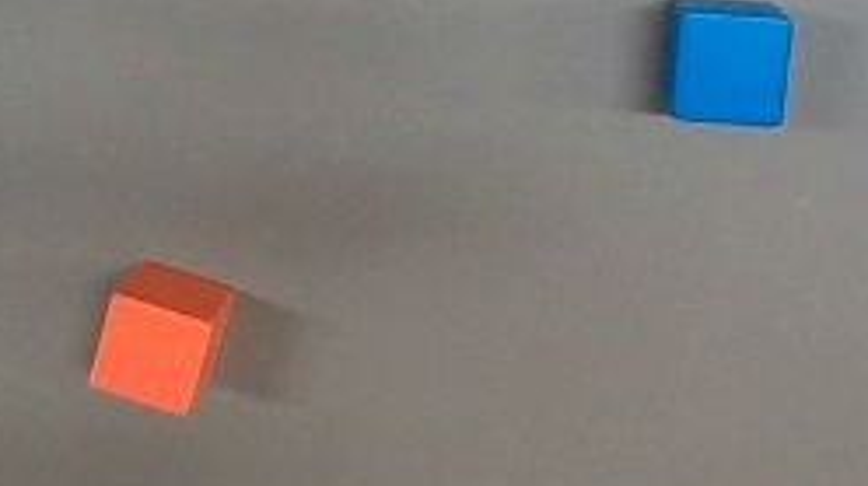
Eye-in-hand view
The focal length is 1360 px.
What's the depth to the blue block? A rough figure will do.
Approximately 0.59 m.
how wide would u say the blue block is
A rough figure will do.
0.05 m wide.
